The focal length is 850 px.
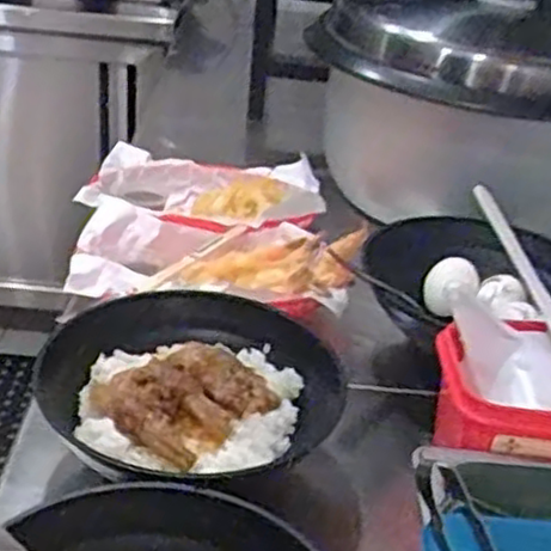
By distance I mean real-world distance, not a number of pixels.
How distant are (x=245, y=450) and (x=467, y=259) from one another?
0.29 metres

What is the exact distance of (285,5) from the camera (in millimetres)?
1525

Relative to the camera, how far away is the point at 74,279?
63.5cm

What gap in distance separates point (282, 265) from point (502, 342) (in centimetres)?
19.7

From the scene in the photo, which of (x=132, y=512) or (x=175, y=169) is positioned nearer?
(x=132, y=512)

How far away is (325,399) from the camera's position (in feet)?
1.86

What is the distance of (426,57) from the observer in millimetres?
754

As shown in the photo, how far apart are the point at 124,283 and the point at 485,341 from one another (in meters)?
0.27

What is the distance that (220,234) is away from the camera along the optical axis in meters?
0.73

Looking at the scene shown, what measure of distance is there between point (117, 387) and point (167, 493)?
10.9 centimetres

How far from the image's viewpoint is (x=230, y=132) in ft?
4.93

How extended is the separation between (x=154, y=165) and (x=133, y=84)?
2.378 ft

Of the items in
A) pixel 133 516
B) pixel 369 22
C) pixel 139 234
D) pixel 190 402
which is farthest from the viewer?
pixel 369 22

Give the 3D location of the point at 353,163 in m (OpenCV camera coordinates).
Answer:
(0.082, -0.119, 0.910)

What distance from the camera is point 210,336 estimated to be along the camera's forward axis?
0.57 metres

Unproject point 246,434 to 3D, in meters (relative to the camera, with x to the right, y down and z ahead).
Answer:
(-0.017, 0.091, 0.486)

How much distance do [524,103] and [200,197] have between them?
1.025ft

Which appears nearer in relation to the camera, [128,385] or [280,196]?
[128,385]

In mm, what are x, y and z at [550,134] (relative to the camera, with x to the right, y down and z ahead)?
(239, -123, 755)

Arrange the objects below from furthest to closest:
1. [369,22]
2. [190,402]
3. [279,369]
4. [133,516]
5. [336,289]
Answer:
[369,22] → [336,289] → [279,369] → [190,402] → [133,516]

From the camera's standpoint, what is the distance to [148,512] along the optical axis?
1.363 feet

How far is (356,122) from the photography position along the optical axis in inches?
33.09

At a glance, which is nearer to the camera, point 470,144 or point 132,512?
point 132,512
